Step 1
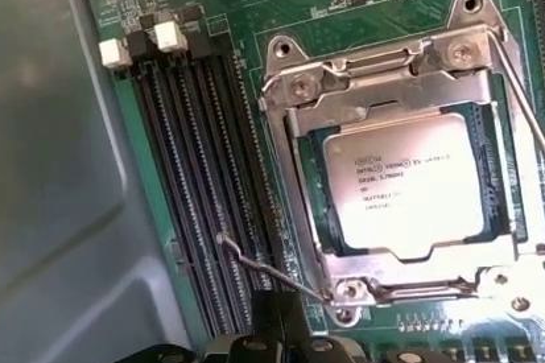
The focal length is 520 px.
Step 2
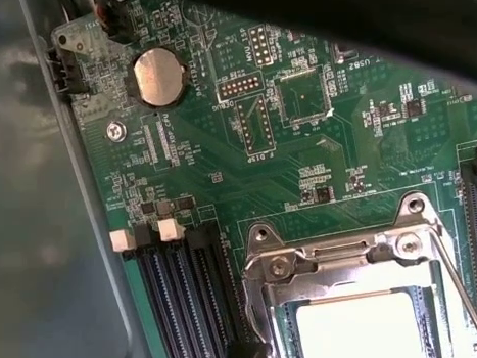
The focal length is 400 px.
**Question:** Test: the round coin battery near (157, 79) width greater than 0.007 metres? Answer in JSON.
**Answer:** {"result": true}

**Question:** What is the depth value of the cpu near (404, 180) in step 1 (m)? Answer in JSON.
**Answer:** {"result_m": 0.157}

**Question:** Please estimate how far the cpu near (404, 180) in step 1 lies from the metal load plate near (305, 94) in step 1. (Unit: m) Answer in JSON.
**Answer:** {"result_m": 0.040}

